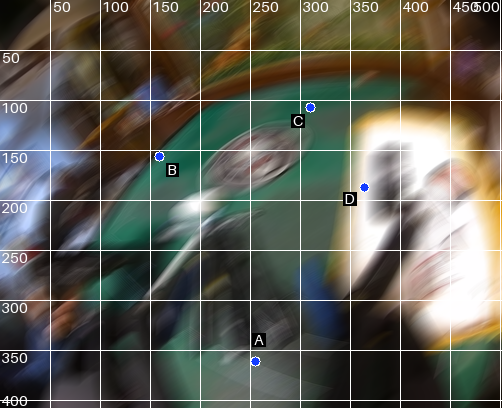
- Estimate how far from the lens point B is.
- about 56.2 centimeters
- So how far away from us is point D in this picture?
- about 20.1 centimeters
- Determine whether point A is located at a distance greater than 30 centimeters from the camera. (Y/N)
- N
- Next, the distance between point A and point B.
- about 61.0 centimeters
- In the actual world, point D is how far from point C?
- about 28.7 centimeters
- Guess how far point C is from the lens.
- about 39.1 centimeters
